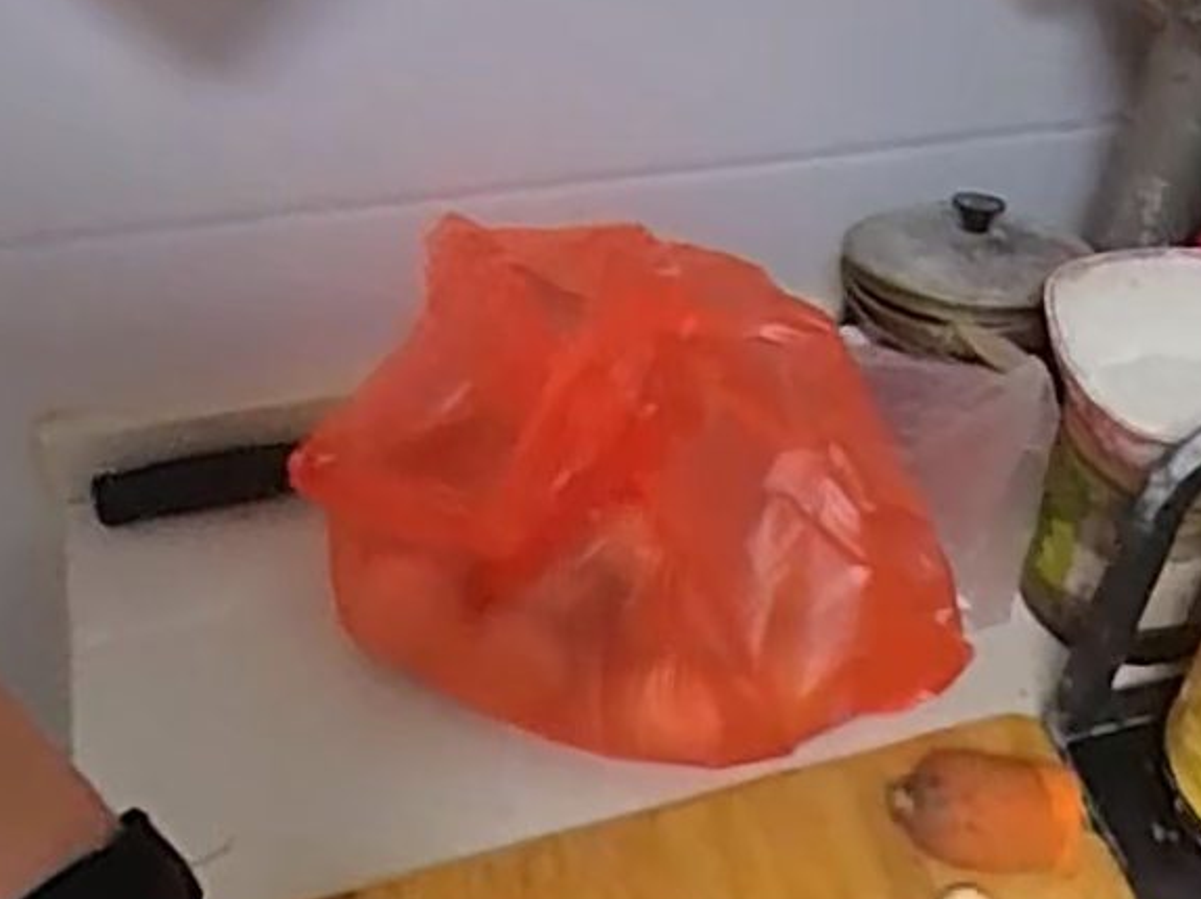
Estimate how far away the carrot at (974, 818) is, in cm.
58.6
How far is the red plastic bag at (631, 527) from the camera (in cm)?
63.3
